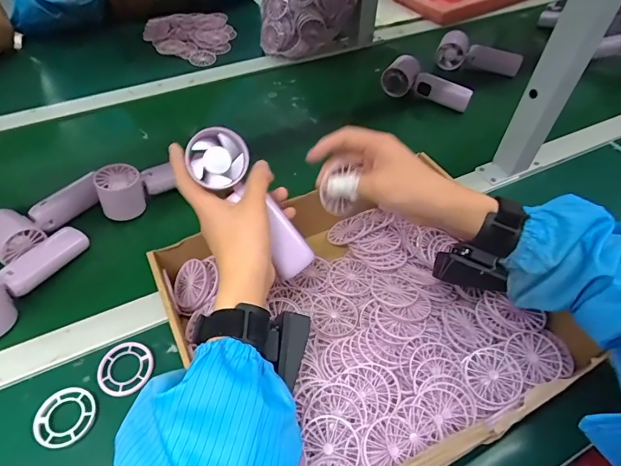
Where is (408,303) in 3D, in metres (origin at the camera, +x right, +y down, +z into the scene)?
(0.101, 0.073, 0.430)

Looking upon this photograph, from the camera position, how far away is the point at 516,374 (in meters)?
0.385

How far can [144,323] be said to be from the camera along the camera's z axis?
0.451 m

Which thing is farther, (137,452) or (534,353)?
(534,353)

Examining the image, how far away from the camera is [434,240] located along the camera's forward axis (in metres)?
0.491

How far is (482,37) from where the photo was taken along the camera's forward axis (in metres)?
1.010

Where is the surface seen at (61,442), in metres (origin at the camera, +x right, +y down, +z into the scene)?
(-0.225, 0.190, 0.375)

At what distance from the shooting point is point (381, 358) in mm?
397

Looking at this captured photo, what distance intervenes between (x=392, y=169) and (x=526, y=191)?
1.334 feet

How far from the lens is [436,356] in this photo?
0.396 meters

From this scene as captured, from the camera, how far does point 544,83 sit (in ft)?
1.730

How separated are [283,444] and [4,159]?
108.8 centimetres

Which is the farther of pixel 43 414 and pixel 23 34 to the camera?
pixel 23 34

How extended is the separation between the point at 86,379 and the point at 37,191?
2.718 ft

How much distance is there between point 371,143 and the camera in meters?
0.388

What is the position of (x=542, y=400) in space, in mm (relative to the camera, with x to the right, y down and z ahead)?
(183, 132, 328)

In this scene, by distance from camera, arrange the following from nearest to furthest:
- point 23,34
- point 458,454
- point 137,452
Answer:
point 137,452 < point 458,454 < point 23,34

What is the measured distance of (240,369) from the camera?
27.9 cm

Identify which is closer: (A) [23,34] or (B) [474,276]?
(B) [474,276]

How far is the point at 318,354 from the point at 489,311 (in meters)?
0.181

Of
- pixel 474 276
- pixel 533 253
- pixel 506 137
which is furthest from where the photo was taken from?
pixel 506 137

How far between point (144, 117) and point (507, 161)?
754mm

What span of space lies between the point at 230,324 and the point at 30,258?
0.312 metres
